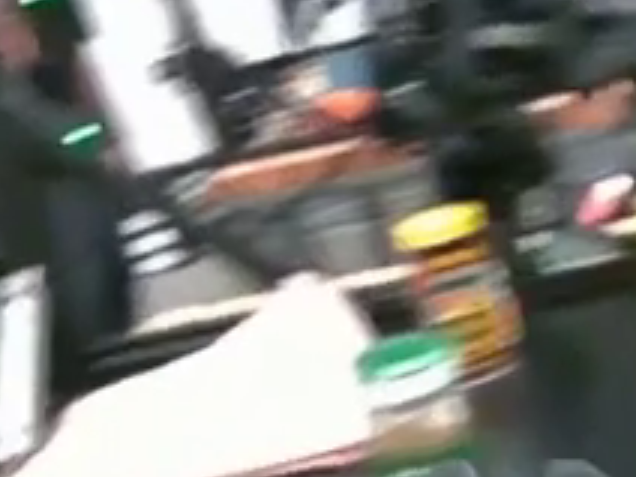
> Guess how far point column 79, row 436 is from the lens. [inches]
26 in
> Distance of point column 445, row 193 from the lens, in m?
0.72 m
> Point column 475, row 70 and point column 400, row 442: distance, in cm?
25 cm
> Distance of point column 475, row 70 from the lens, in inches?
22 in
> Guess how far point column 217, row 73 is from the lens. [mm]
2322 mm
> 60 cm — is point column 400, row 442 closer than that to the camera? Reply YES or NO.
YES
